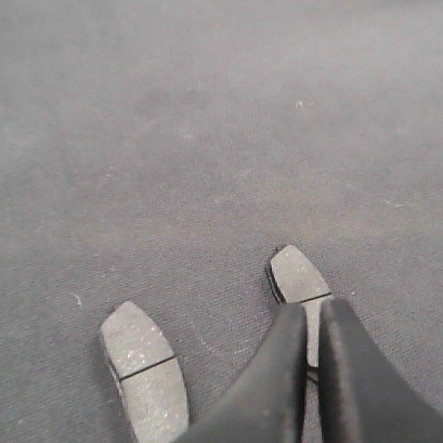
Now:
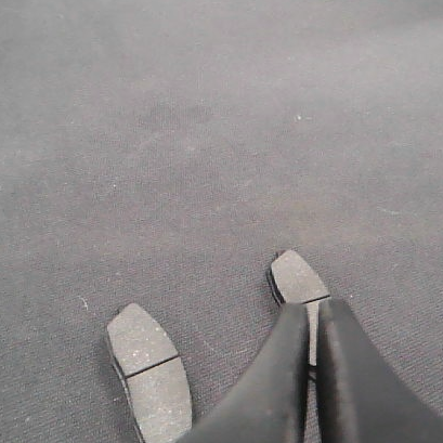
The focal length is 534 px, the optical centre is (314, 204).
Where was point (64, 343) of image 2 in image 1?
[57, 343]
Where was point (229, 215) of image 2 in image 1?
[227, 206]
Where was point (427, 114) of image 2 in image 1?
[433, 99]
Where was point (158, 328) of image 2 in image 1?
[154, 328]
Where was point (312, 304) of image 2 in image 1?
[312, 303]
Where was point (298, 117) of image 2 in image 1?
[299, 103]
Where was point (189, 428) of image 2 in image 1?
[185, 431]
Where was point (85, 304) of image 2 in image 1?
[78, 302]
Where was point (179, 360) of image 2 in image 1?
[175, 360]
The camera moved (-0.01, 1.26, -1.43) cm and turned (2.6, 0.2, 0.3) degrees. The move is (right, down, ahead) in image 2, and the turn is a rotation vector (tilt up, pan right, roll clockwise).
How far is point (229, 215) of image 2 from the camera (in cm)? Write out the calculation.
Same point in image 1: (227, 206)
Lens distortion: small
With the camera's turn undone = (227, 206) rotated by (-2.6, -0.2, -0.3) degrees = (225, 231)
Shift in y = 231 - 215 = 16 px
Pixels from centre = 231 - 204 = 27 px
Depth = (focal length × move down - pixels from centre × move ahead) / shift = (534 × 1.26 - 27 × (-1.43)) / 16 = (672.84 - (-38.61)) / 16 = 711.45 / 16 = 44.5 cm
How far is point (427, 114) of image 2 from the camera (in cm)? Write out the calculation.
Same point in image 1: (433, 99)
Lens distortion: small
With the camera's turn undone = (433, 99) rotated by (-2.6, -0.2, -0.3) degrees = (430, 123)
Shift in y = 123 - 114 = 9 px, too small to triangulate
Depth ≈ 58.7 cm
